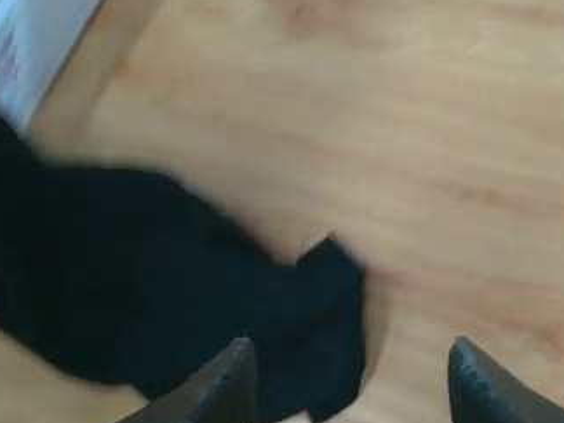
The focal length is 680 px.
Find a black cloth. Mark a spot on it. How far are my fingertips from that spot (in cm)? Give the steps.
Where the fingertips would meet: pixel (353, 357), depth ≈ 14.9 cm
Black cloth: pixel (105, 267), depth ≈ 46.2 cm
Forward = object depth - fingertip depth = 46.2 - 14.9 = 31.3 cm
Right of the fingertips ≈ -17.2 cm
Down from the fingertips ≈ -1.9 cm
Distance = √(forward² + right² + down²) = √(31.3² + (-17.2)² + (-1.9)²) = 35.8 cm
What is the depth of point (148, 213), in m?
0.462
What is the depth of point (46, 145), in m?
0.572
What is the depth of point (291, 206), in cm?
49.2
